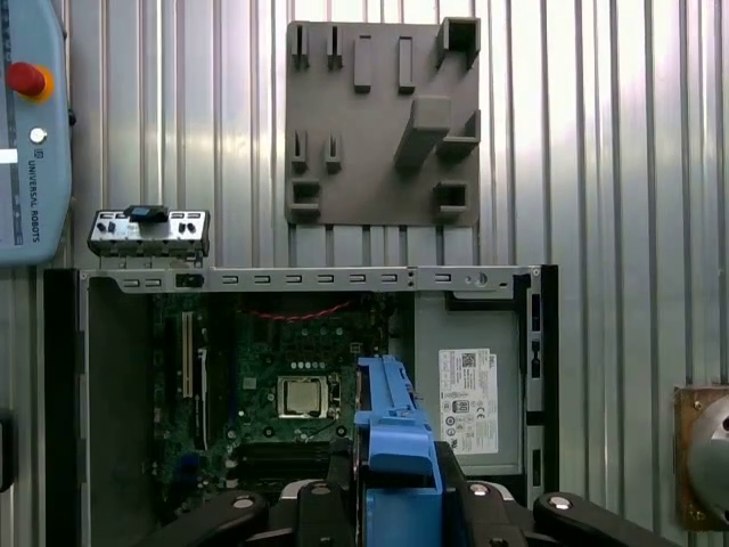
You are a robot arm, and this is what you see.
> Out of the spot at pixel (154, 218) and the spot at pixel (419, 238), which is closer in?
The spot at pixel (154, 218), I think.
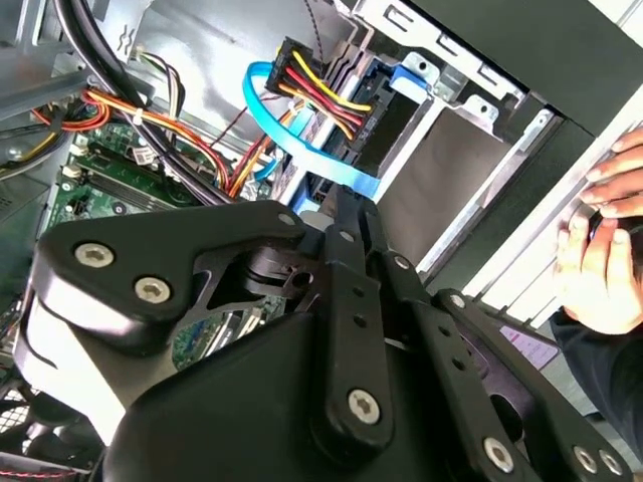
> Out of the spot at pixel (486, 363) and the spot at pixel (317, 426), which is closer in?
The spot at pixel (317, 426), I think.
